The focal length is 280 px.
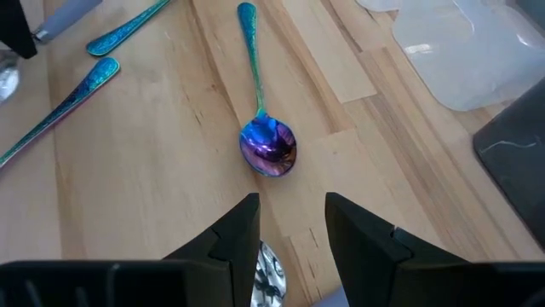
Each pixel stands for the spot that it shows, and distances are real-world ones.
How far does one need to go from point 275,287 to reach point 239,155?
3.86 inches

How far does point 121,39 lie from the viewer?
0.253m

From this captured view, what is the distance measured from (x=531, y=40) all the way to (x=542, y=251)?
9.75 inches

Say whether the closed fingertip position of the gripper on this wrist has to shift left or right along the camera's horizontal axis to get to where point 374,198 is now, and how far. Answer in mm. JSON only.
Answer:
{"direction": "right", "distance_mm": 70}

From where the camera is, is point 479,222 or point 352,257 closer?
point 352,257

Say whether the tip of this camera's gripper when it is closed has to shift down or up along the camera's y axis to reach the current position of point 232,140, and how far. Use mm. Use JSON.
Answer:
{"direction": "up", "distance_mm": 30}

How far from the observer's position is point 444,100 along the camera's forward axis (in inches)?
10.31

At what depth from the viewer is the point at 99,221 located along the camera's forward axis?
18.6 centimetres

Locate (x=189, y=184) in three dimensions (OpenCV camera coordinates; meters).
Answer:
(-0.060, 0.022, 0.203)

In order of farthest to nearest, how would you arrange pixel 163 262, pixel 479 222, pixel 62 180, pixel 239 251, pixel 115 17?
pixel 115 17 > pixel 479 222 > pixel 62 180 > pixel 239 251 > pixel 163 262

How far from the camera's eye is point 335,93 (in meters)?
0.255

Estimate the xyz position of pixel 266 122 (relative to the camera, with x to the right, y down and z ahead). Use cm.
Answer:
(-0.4, -2.5, 21.4)

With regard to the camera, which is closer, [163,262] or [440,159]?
[163,262]

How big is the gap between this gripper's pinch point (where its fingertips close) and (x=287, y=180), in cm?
10.4

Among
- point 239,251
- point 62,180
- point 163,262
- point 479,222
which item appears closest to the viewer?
point 163,262

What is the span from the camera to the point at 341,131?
0.237 meters

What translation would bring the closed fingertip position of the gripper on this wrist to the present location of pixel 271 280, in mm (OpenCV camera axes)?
(-10, 59, 61)

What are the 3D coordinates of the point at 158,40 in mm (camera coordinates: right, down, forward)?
(-105, -108, 259)

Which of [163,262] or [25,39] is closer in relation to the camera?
[163,262]

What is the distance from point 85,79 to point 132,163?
91mm

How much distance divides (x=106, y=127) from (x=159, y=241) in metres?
0.102

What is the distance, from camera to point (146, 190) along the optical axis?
0.649 ft

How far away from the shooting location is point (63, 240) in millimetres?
178

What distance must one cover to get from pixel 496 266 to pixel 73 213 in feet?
0.731

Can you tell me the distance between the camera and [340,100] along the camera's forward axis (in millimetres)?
252

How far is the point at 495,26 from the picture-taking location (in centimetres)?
19.7

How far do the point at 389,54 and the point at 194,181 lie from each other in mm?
231
